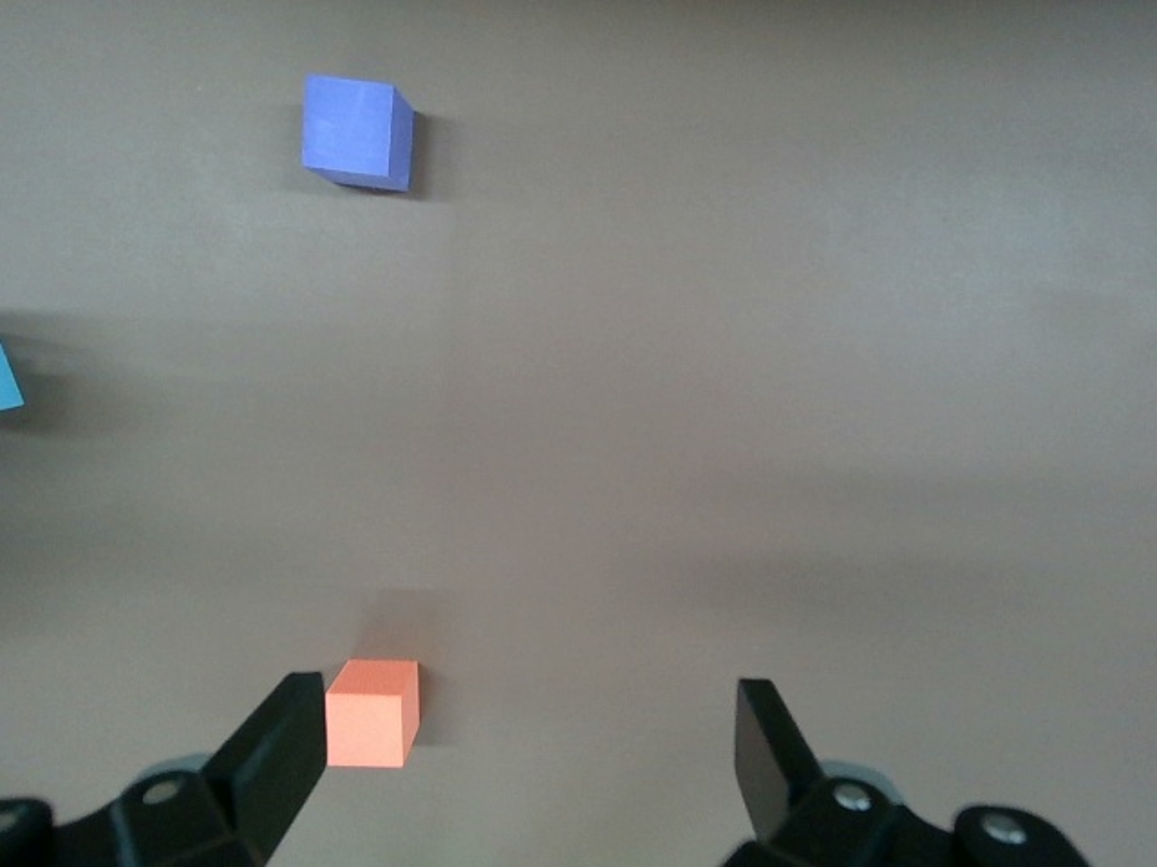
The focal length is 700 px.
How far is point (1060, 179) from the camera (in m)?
0.54
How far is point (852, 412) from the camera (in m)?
0.57
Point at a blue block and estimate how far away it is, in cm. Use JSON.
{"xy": [8, 380], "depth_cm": 53.7}
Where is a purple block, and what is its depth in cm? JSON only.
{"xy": [357, 132], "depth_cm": 47.0}
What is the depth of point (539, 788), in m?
0.63
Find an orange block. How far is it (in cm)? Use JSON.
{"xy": [373, 714], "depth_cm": 54.9}
